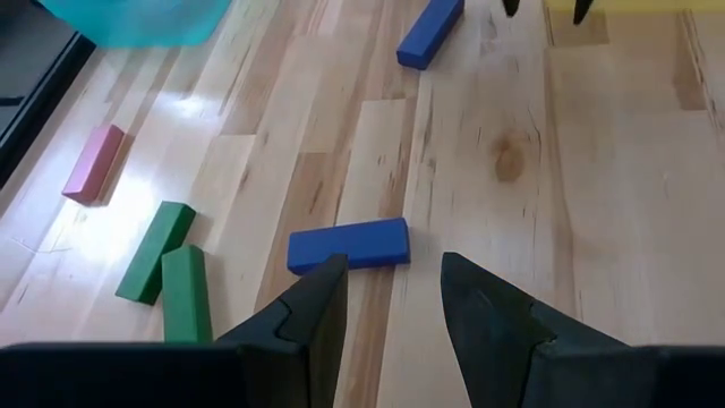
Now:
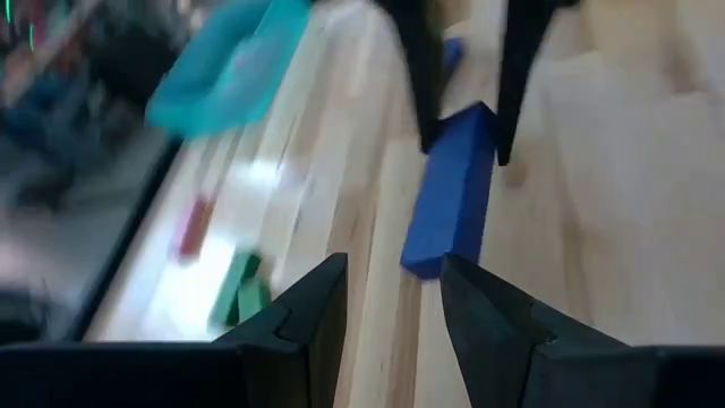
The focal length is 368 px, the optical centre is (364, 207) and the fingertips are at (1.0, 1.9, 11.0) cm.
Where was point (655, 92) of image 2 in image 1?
[663, 102]
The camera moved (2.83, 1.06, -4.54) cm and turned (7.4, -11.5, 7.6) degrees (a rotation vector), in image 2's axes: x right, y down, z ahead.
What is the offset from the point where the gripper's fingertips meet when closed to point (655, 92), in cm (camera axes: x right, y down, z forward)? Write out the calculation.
In image 1: (663, 102)
Lens distortion: small
Corrected for the turn = (663, 102) rotated by (-7.4, 11.5, -7.6) degrees = (777, 86)
Shift in x = 777 - 655 = 122 px
Pixels from centre = 777 - 364 = 413 px
Depth = (focal length * move right - pixels from centre * move ahead) / shift = (368 * 2.83 - 413 * (-4.54)) / 122 = (1041.44 - (-1875.02)) / 122 = 2916.46 / 122 = 23.9 cm
Right of the camera ~ 19.1 cm
Down from the camera ~ -7.6 cm
From the fingertips = (right, down, depth) - fingertips = (19.1, -7.6, 23.9) - (1.0, 1.9, 11.0) = (18.1, -9.5, 12.9) cm
If I closed now, would that point be between the fingertips? no
